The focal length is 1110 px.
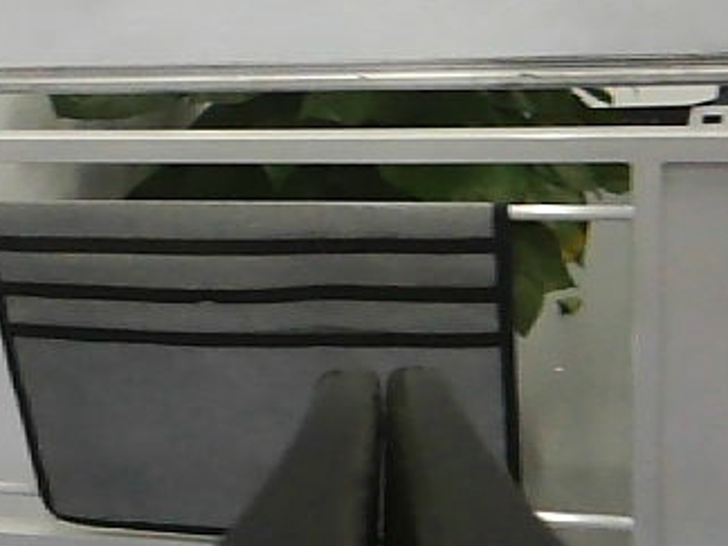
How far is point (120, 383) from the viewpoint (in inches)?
35.30

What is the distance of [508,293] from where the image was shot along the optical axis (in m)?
0.81

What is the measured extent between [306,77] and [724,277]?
323mm

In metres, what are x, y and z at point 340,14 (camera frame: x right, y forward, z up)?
(-0.017, 0.741, 0.175)

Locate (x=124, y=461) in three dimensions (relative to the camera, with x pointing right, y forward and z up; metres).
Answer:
(-0.197, 0.936, -0.154)

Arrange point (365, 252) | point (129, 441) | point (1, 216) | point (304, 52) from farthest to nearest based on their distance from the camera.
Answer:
point (129, 441), point (1, 216), point (365, 252), point (304, 52)

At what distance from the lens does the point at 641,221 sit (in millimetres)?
768

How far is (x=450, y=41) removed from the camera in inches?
28.98

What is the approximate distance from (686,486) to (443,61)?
14.91 inches

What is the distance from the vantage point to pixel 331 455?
0.318ft

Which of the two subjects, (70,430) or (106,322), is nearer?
(106,322)

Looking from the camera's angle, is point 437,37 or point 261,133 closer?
point 437,37

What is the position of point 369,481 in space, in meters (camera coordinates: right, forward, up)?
(0.000, 0.094, -0.017)

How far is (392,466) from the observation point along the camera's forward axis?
10.0 cm

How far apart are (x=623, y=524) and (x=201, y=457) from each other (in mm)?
338

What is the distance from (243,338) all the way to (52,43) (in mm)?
259

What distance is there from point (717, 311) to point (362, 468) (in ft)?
2.42

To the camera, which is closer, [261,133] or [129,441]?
[261,133]

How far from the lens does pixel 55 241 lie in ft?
2.80

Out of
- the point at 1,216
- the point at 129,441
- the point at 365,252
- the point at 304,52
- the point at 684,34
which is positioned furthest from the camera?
the point at 129,441

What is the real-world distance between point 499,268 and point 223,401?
0.25 metres

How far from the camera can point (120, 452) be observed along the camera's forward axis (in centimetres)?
93.2

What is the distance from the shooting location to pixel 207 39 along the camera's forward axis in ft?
2.51
